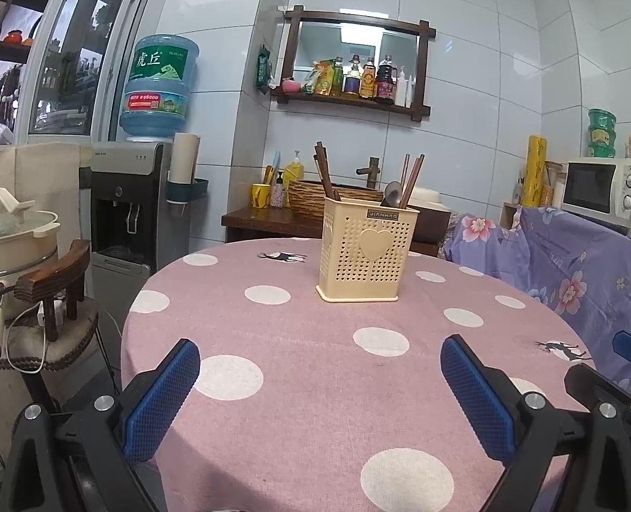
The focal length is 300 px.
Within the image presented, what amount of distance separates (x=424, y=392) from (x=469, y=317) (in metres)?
0.23

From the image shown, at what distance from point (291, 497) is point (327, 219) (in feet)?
1.24

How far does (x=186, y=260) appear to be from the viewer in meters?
0.56

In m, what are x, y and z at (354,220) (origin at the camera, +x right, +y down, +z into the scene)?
(0.057, -0.051, 0.428)

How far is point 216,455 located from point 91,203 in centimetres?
108.5

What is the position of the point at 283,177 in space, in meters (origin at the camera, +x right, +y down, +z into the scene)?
(-0.150, -0.375, 1.388)

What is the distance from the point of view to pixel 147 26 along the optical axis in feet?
2.88

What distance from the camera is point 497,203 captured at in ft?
4.51

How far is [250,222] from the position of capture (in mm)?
1060

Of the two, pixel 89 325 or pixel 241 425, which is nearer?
pixel 241 425

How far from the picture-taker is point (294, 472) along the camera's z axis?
170 mm

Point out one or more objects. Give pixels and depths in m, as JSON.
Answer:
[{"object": "metal spoon", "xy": [392, 194], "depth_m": 0.484}, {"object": "round table", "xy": [300, 415], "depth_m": 0.229}, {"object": "cream utensil holder", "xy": [366, 251], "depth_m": 0.449}]

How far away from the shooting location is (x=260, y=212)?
120.6 cm

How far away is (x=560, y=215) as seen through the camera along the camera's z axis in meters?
0.89

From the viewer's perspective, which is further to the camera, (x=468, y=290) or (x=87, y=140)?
(x=87, y=140)

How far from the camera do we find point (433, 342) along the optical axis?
0.37m

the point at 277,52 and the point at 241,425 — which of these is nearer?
the point at 241,425

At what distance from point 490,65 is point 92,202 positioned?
1.97m
